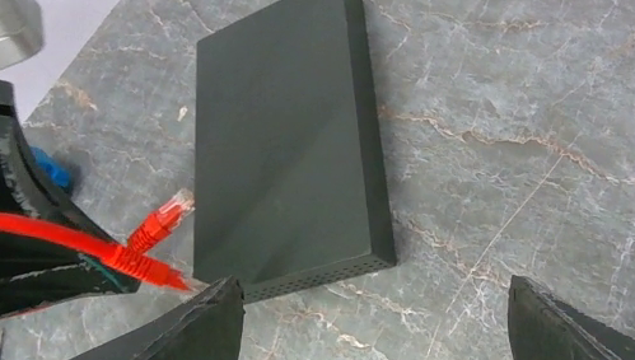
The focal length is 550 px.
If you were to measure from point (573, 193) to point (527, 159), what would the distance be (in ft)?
0.08

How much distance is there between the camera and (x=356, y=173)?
0.24 metres

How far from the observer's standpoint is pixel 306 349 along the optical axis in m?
0.26

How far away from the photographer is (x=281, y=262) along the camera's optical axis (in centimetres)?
25.1

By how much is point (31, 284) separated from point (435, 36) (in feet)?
0.76

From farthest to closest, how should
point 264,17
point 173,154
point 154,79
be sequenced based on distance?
point 154,79
point 173,154
point 264,17

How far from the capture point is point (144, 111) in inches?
15.38

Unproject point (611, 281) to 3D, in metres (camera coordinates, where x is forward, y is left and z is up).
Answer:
(0.194, -0.111, -0.038)

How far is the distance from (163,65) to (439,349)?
0.28m

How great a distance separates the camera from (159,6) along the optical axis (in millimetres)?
427

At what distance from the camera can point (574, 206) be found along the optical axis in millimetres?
211

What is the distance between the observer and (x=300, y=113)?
10.90 inches

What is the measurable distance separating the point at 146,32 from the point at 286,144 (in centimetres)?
20.3

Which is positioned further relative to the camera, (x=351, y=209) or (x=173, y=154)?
(x=173, y=154)

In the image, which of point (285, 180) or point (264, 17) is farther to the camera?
point (264, 17)

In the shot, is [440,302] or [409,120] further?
[409,120]

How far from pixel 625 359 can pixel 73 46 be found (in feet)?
1.59

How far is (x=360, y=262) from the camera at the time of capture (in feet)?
0.77

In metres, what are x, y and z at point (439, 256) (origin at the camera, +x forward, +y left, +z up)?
(0.236, -0.054, -0.034)

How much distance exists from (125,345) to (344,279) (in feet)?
0.55

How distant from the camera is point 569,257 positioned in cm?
20.5

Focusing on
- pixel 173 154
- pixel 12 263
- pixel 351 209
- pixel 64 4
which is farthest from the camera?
pixel 64 4

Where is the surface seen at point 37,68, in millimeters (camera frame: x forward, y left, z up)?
(493, 230, 91)
